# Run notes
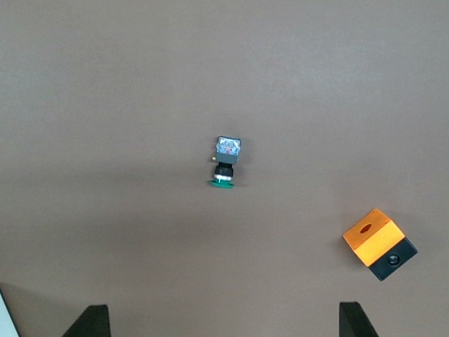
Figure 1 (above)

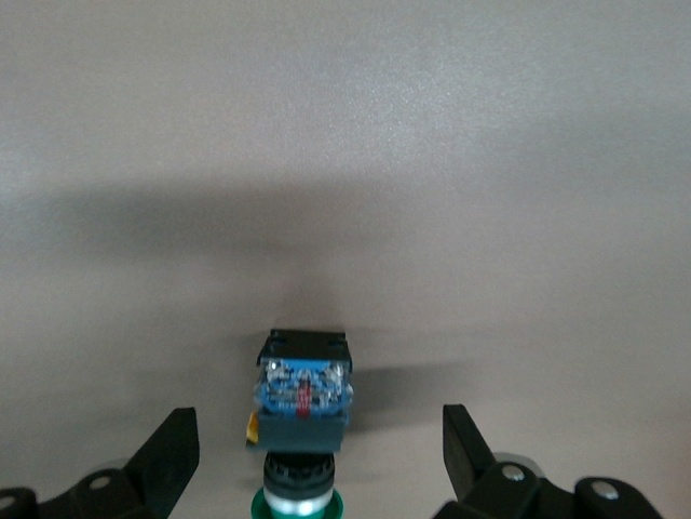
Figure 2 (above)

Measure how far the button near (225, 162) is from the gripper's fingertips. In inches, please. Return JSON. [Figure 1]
{"result_in": 17.5}
